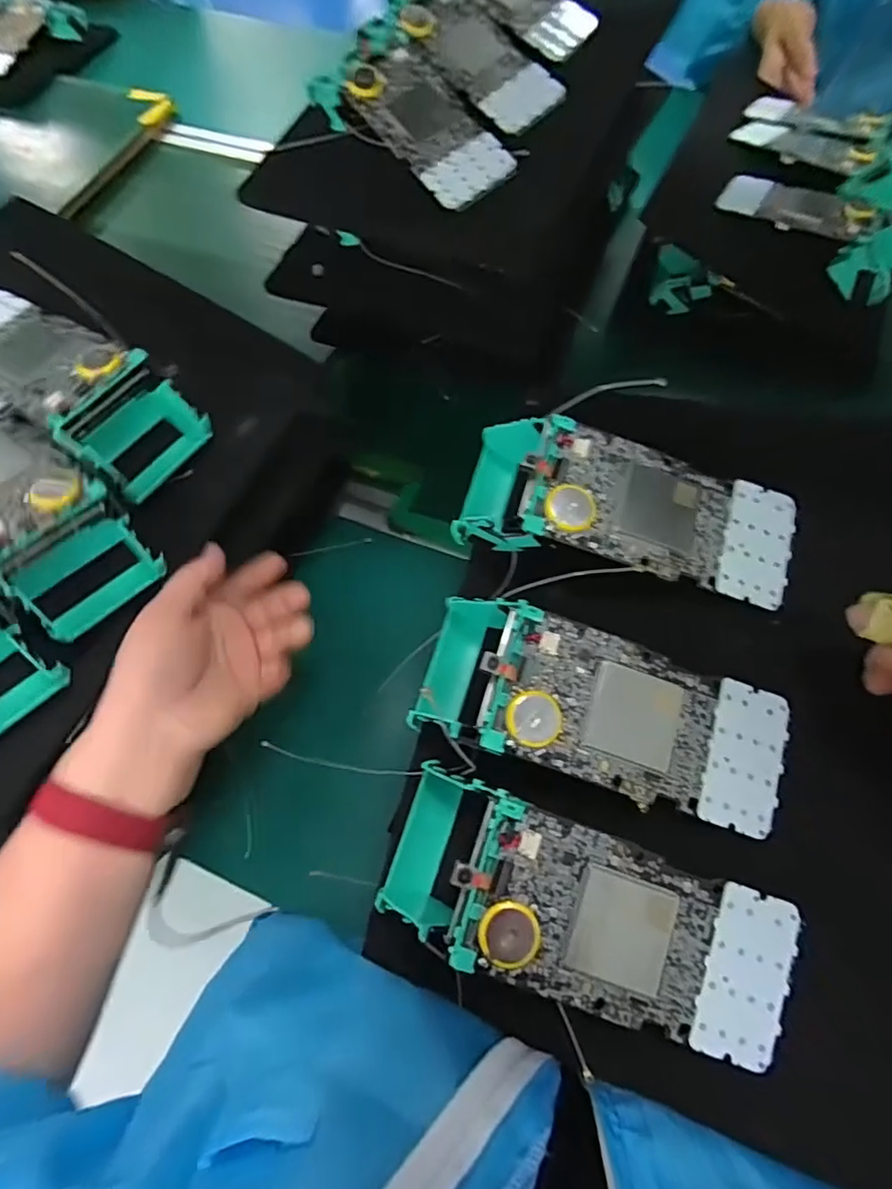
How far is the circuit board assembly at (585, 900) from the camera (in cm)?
26.0
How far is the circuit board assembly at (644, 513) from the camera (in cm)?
31.5
